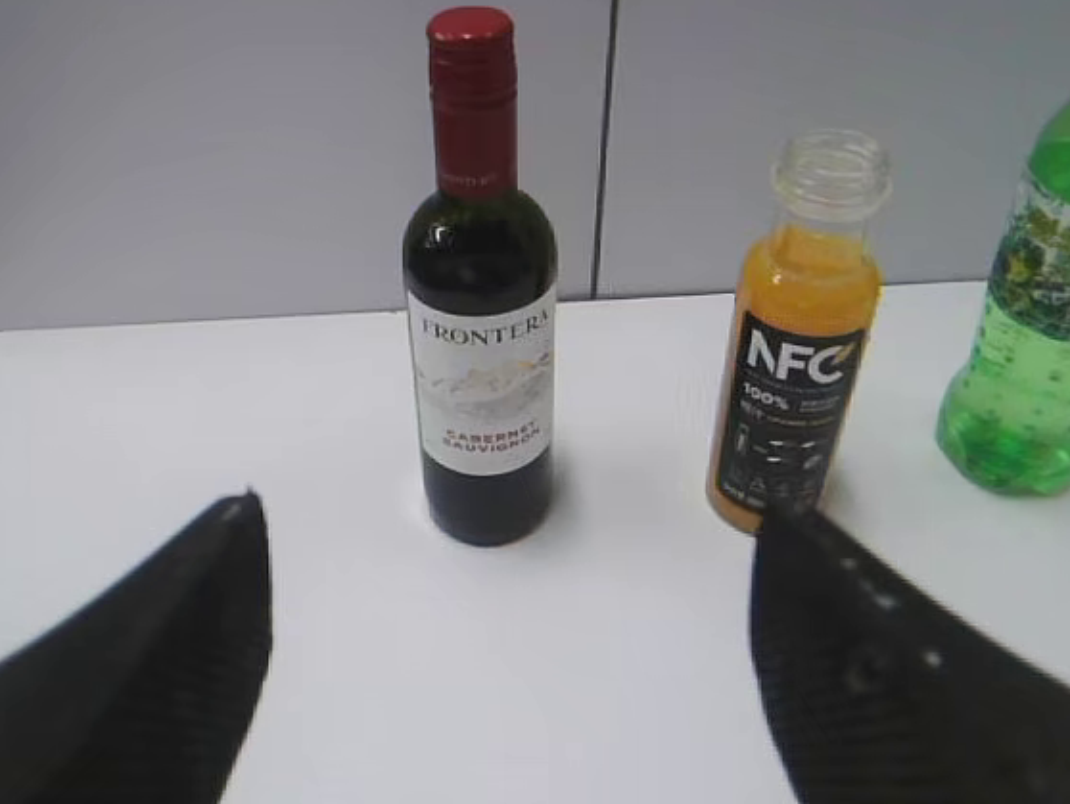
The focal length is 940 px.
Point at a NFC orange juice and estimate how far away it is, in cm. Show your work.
Location: (808, 284)
Edges: (734, 314), (862, 348)
Size in the image = sqrt((862 - 734)^2 + (348 - 314)^2) = 132 px
Actual size ≈ 5.0 cm
Distance from the camera = focal length * actual size / size in the image = 940 * 5.0 / 132 = 35.6 cm
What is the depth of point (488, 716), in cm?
37.8
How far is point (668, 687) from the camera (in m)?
0.381
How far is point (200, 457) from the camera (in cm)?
50.7
